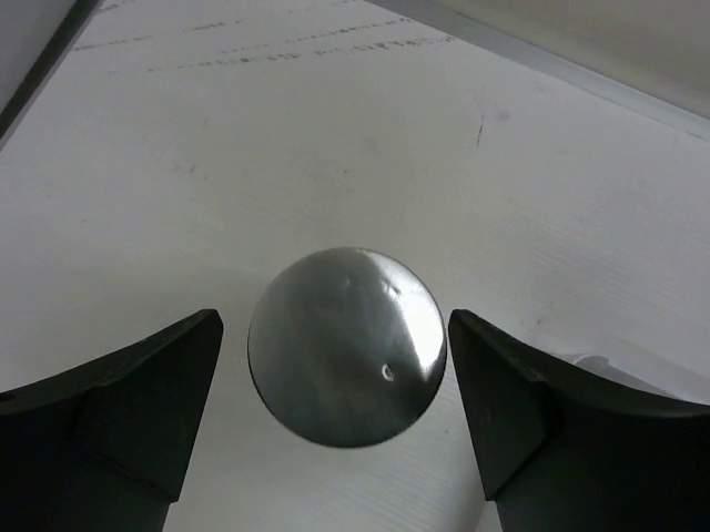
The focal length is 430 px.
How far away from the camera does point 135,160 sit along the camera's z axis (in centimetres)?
29.2

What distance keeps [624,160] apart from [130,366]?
0.334 meters

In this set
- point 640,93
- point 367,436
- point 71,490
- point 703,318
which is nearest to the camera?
point 71,490

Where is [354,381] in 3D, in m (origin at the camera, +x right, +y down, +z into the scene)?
(0.002, 0.030, 0.119)

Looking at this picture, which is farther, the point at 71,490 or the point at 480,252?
the point at 480,252

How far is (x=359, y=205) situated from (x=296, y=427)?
194 mm

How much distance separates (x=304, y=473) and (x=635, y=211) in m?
0.278

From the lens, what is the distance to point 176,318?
0.890 feet

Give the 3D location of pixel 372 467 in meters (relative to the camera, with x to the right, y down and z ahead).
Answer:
(0.015, 0.116, 0.256)

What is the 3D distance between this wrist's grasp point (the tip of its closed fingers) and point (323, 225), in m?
0.145

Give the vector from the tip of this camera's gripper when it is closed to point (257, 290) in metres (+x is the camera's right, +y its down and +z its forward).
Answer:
(-0.052, -0.005, 0.126)

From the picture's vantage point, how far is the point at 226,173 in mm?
291

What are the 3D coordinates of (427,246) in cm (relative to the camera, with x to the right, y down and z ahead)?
(5.3, -1.7, 28.5)

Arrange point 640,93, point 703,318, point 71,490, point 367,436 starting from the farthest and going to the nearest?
1. point 640,93
2. point 703,318
3. point 367,436
4. point 71,490

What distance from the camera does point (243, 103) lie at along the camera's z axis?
0.302 meters

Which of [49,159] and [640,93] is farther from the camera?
[640,93]

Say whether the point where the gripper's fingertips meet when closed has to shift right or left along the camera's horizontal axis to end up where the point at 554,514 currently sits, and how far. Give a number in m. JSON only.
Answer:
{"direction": "right", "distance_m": 0.043}

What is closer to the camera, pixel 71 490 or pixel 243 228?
pixel 71 490

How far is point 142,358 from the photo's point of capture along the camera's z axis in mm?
99

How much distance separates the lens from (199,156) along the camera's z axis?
0.293 meters

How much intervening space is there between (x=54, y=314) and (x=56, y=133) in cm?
12.5

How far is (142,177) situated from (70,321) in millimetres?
103

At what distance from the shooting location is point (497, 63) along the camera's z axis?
0.314 meters

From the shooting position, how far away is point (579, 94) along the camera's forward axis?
1.018ft

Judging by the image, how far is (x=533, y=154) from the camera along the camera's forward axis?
0.300 m

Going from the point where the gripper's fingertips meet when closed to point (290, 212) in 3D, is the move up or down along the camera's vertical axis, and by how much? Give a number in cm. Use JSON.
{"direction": "up", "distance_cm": 5.6}

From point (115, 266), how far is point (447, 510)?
0.254 metres
